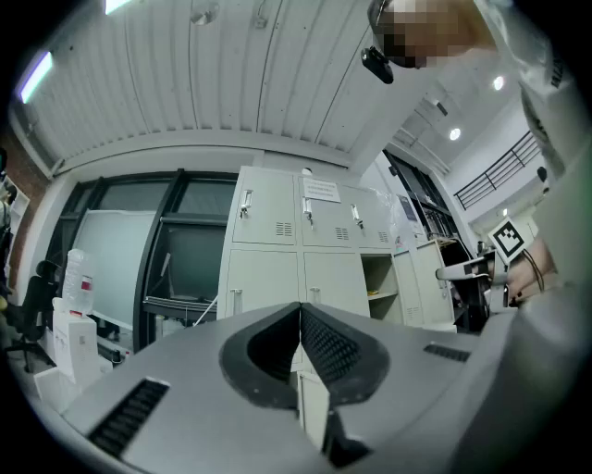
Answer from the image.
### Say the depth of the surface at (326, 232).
The surface at (326, 232) sits about 0.651 metres away.

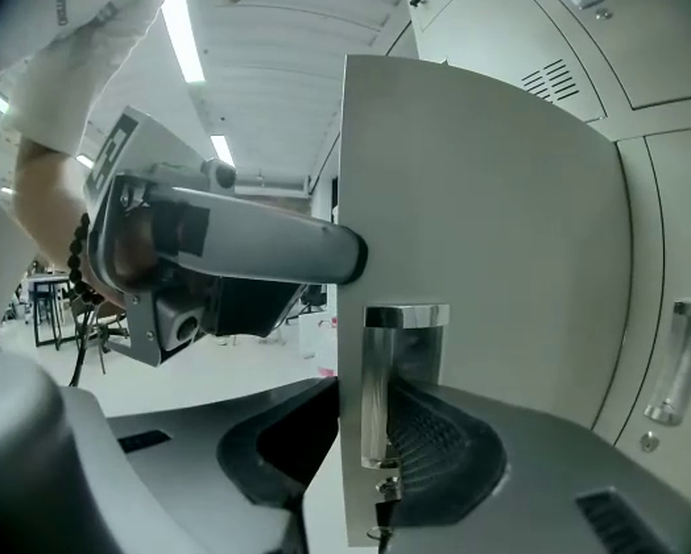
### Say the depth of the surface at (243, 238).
The surface at (243, 238) sits about 0.065 metres away.

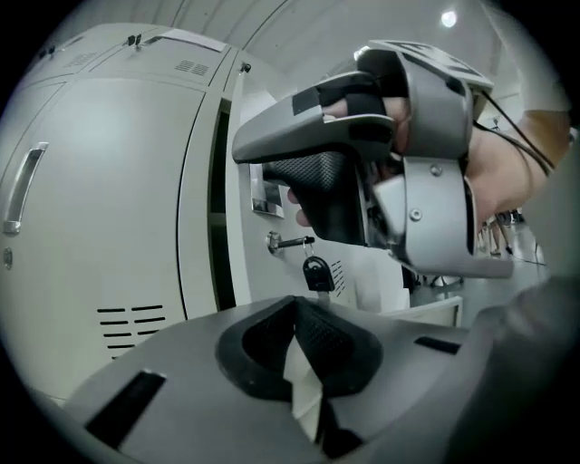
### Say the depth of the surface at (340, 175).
The surface at (340, 175) sits about 0.106 metres away.

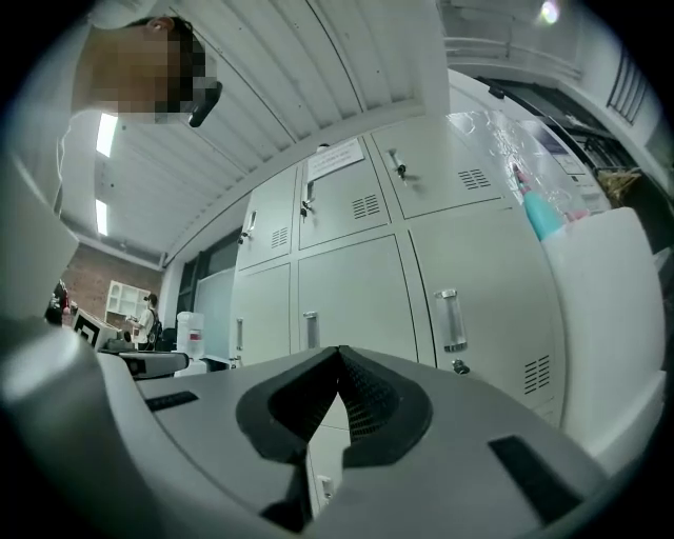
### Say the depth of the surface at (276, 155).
The surface at (276, 155) sits about 1.453 metres away.

